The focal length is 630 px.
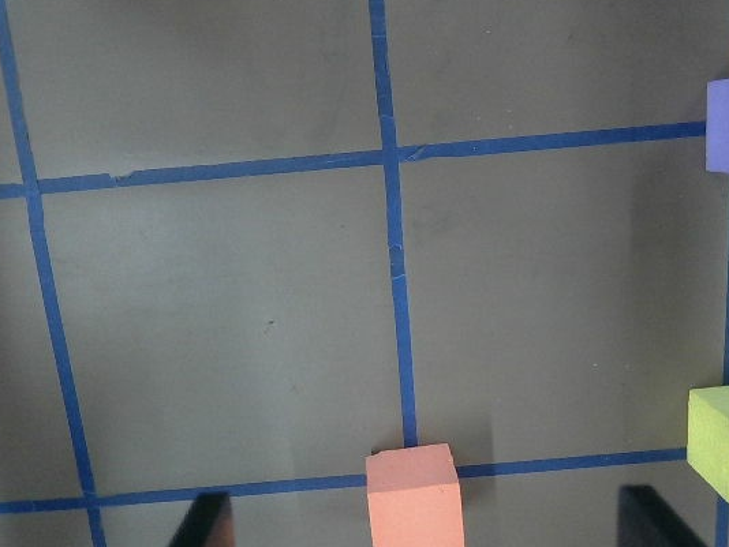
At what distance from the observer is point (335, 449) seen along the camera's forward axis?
0.475 metres

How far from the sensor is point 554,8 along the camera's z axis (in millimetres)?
408

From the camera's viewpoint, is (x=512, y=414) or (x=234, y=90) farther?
(x=512, y=414)

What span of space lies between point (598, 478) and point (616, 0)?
340 millimetres

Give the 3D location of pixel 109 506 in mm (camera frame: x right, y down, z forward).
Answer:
(-194, 178, 487)

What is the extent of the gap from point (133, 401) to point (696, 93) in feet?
1.470

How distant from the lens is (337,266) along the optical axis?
1.461 ft

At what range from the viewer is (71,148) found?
42.8 centimetres

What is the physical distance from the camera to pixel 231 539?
14.9cm

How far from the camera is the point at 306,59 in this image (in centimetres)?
41.5

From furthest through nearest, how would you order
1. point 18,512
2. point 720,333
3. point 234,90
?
point 18,512 > point 720,333 > point 234,90

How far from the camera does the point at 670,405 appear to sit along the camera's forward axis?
466 millimetres

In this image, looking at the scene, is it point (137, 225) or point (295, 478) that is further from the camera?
point (295, 478)

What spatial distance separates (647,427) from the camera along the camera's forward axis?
0.470m

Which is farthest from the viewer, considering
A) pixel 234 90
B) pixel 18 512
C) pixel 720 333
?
pixel 18 512

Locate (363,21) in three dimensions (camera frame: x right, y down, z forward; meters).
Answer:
(0.000, -0.163, 0.410)

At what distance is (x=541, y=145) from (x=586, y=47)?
0.068 m

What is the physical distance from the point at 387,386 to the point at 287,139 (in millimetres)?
189

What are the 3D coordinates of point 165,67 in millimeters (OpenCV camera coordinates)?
(-130, -135, 417)

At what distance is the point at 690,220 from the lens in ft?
1.432

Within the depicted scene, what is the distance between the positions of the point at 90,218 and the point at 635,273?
381mm

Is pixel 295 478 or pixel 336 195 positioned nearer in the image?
pixel 336 195

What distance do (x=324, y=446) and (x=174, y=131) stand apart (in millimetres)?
249
